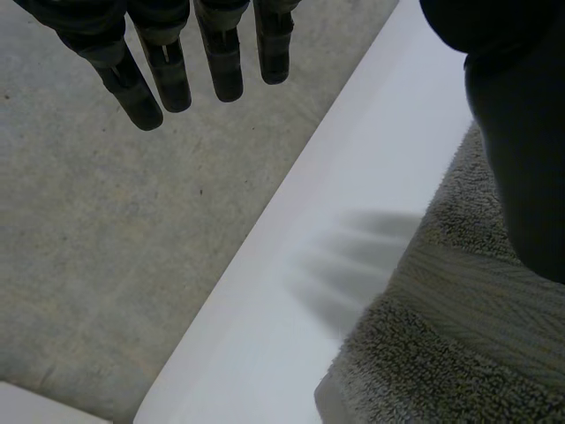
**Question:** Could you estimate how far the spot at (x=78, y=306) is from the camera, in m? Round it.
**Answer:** It's 0.49 meters away.

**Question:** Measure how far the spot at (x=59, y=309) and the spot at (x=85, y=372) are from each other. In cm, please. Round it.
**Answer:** My estimate is 10 centimeters.

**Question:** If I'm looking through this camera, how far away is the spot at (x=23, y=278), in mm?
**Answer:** The depth is 470 millimeters.

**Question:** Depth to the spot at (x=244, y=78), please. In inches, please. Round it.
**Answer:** 21 inches, roughly.

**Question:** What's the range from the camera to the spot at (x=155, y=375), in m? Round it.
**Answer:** It's about 0.53 meters away.

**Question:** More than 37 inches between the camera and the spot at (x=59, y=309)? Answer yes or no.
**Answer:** no

